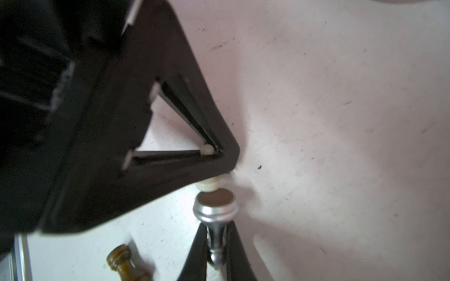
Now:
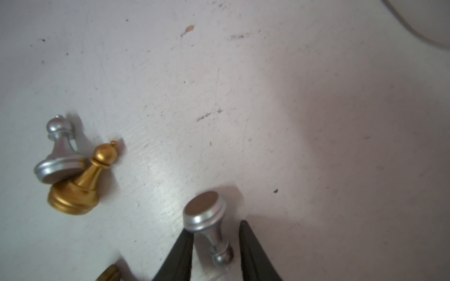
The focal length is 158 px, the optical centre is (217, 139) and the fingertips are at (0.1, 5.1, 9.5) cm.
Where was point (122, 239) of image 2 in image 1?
[133, 223]
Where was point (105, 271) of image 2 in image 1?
[117, 247]
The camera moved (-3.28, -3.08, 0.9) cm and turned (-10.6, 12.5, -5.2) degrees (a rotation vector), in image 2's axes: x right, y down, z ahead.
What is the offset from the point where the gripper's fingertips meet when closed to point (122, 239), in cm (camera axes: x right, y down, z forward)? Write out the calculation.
Match in image 1: (133, 223)
Lens distortion: small
Without the rotation = (133, 223) rotated by (10.6, -12.5, 5.2) degrees = (85, 188)
Disparity in y = 188 − 239 = -51 px
Pixels from centre = 188 − 139 = 49 px
Depth = (focal length × move down − pixels from centre × move ahead) / disparity = (158 × (-3.08) − 49 × 0.9) / (-51) = (-486.64 − 44.1) / (-51) = -530.74 / (-51) = 10.4 cm
Right of the camera ≈ -6.3 cm
Down from the camera ≈ 6.2 cm
From the fingertips = (right, down, depth) − fingertips = (-6.3, 6.2, 10.4) − (0.1, 5.1, 9.5) = (-6.4, 1.1, 0.9) cm
If I closed now, would that point be between the fingertips? no
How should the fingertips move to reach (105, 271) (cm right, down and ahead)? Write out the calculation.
Match in image 1: (117, 247)
Lens distortion: small
Without the rotation = (117, 247) rotated by (10.6, -12.5, 5.2) degrees = (66, 212)
Disparity in y = 212 − 271 = -59 px
Pixels from centre = 212 − 139 = 73 px
Depth = (focal length × move down − pixels from centre × move ahead) / disparity = (158 × (-3.08) − 73 × 0.9) / (-59) = (-486.64 − 65.7) / (-59) = -552.34 / (-59) = 9.4 cm
Right of the camera ≈ -6.7 cm
Down from the camera ≈ 7.3 cm
From the fingertips = (right, down, depth) − fingertips = (-6.7, 7.3, 9.4) − (0.1, 5.1, 9.5) = (-6.8, 2.2, -0.1) cm
If I closed now, would that point be between the fingertips? no
